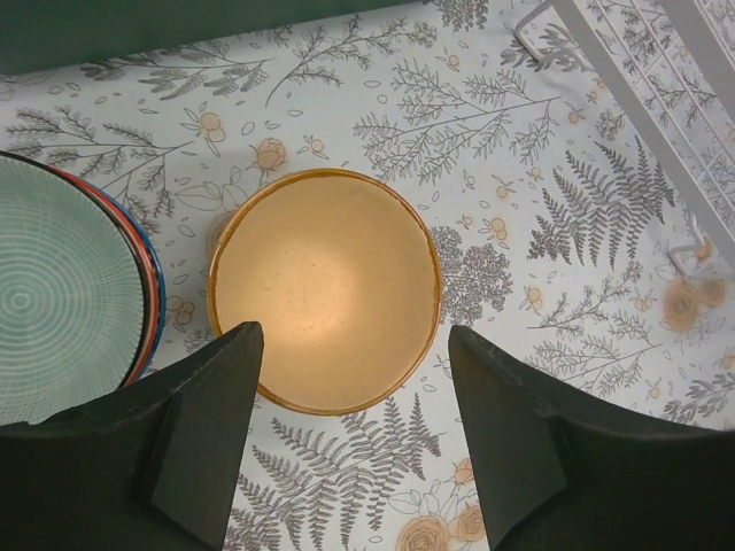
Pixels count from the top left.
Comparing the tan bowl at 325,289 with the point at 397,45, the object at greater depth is the point at 397,45.
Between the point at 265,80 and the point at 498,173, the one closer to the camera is the point at 265,80.
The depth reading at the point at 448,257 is 12 inches.
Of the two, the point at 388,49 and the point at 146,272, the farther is the point at 388,49.
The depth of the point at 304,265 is 8 inches.
